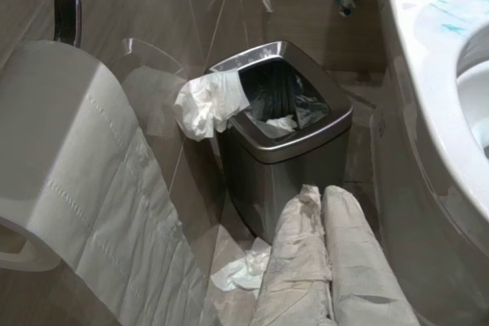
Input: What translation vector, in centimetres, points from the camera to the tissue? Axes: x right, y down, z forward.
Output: (-9.9, -19.5, 65.8)
